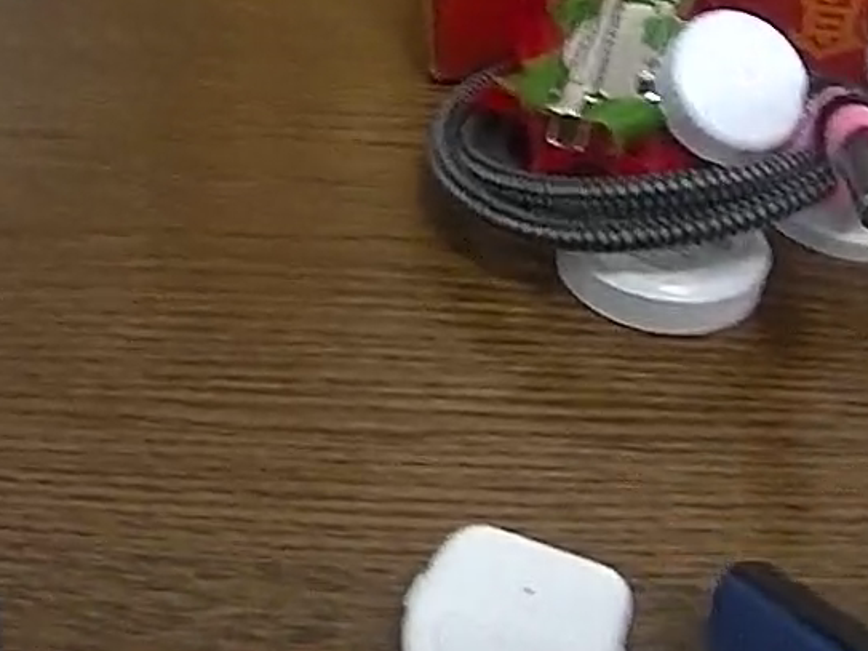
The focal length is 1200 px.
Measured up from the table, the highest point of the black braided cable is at 1.1in.
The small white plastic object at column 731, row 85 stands 1.7in high.
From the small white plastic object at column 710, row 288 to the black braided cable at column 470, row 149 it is 2.2in.
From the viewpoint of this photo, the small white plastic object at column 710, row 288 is 8.2in away.
